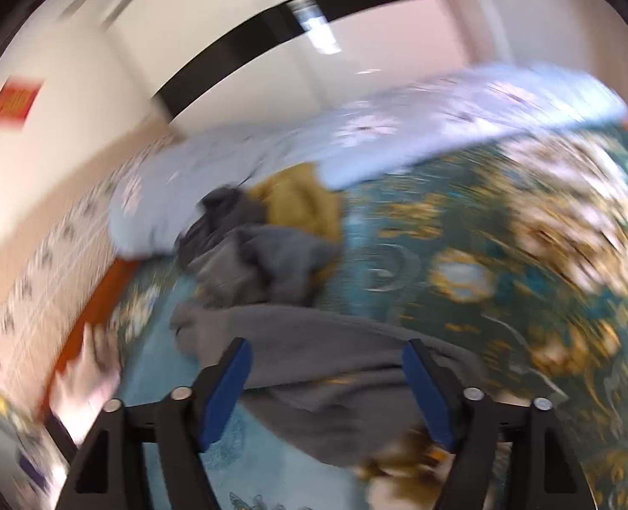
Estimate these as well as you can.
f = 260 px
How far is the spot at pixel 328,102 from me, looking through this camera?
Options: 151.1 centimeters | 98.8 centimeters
151.1 centimeters
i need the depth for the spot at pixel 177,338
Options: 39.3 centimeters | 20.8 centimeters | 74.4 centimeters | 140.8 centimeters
39.3 centimeters
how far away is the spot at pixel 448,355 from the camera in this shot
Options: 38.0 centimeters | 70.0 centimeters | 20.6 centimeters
20.6 centimeters
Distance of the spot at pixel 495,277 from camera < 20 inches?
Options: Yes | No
Yes
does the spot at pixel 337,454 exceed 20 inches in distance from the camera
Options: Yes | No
No
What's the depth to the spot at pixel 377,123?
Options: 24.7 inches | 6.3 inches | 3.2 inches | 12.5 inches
24.7 inches
